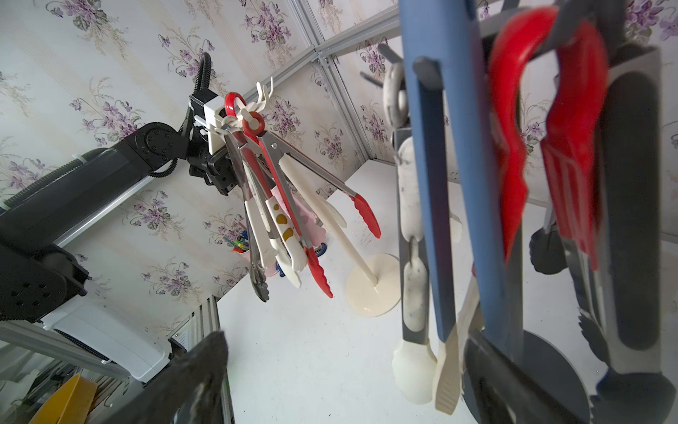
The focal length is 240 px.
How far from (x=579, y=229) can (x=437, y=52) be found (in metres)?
0.109

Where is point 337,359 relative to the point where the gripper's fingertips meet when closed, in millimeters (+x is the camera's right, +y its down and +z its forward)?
(-9, 217, 362)

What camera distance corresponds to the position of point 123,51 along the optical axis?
1.762 feet

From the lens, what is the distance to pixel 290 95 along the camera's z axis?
0.753m

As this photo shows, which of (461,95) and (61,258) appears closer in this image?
(461,95)

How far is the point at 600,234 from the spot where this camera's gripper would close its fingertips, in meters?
0.116

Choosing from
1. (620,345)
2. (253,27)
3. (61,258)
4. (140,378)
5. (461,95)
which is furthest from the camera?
(253,27)

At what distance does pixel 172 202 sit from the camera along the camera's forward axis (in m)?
0.675

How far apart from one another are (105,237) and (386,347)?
0.742 metres

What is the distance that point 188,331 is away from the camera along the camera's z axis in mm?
733

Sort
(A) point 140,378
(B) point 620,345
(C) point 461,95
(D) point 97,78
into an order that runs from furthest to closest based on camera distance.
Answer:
(D) point 97,78, (A) point 140,378, (B) point 620,345, (C) point 461,95

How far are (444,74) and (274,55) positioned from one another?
0.766 meters

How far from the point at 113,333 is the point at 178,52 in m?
0.584

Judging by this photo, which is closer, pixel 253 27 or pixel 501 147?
pixel 501 147

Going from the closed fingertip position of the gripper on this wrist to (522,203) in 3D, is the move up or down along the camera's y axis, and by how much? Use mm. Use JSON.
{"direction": "up", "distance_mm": 53}

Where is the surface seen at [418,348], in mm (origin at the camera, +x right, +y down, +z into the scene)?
(53, 89, 165)

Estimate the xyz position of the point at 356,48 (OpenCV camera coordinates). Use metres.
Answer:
(0.041, -0.411, 0.646)

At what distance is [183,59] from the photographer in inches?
23.36

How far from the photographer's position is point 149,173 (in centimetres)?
38.5

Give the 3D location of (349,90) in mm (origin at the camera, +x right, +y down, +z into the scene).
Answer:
(27, -370, 790)

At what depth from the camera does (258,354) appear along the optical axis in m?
0.552

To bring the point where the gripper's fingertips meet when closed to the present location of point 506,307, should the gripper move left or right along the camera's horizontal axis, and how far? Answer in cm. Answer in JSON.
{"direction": "right", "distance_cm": 7.6}

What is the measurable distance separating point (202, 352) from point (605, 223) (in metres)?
0.160

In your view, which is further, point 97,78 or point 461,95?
point 97,78

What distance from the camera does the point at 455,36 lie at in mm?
64

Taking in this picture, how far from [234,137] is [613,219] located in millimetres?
295

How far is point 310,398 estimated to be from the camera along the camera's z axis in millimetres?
432
